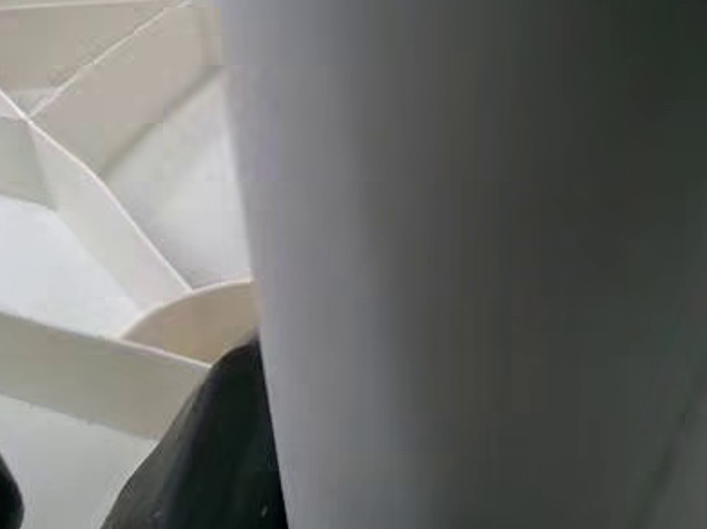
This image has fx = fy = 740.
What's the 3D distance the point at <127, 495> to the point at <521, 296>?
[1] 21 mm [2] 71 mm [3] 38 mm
3
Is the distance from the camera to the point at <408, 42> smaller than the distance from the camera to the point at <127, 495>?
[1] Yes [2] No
1
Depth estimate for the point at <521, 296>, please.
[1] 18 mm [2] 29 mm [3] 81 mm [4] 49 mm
4
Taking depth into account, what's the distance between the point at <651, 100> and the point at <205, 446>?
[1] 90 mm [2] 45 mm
2
